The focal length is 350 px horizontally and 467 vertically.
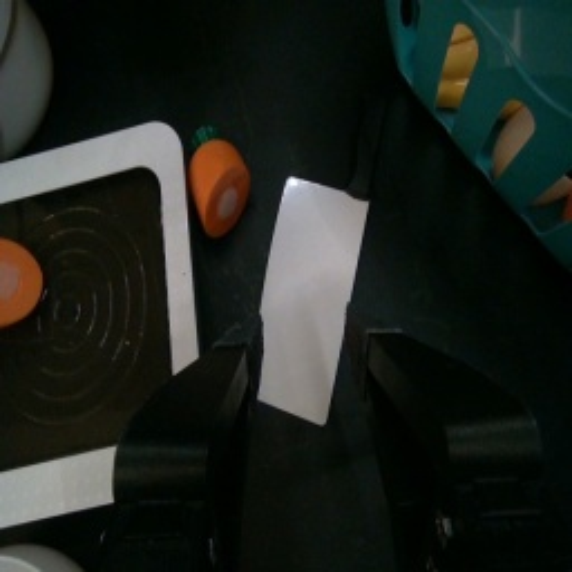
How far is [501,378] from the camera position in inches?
7.19

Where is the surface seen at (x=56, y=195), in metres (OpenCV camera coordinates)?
(-0.140, -0.040, 0.211)

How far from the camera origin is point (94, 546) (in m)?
0.185

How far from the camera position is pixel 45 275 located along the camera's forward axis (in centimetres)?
20.6

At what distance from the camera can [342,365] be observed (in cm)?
19.1

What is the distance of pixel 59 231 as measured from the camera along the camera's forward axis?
210 mm

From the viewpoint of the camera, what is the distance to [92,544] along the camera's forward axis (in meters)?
0.185

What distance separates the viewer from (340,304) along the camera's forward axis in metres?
0.197

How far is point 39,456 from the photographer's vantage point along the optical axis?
18.5cm

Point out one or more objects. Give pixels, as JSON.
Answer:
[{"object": "white scale", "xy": [90, 291]}, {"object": "white knife blade", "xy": [311, 291]}]
